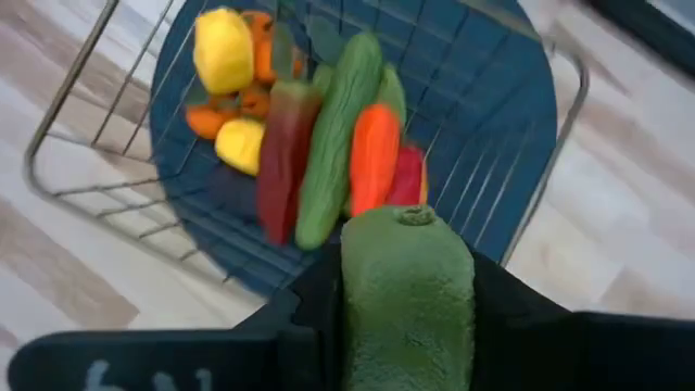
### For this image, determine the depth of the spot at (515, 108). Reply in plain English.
About 331 mm.

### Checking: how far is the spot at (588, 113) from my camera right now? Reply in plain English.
Maybe 332 mm.

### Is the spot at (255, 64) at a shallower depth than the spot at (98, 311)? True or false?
True.

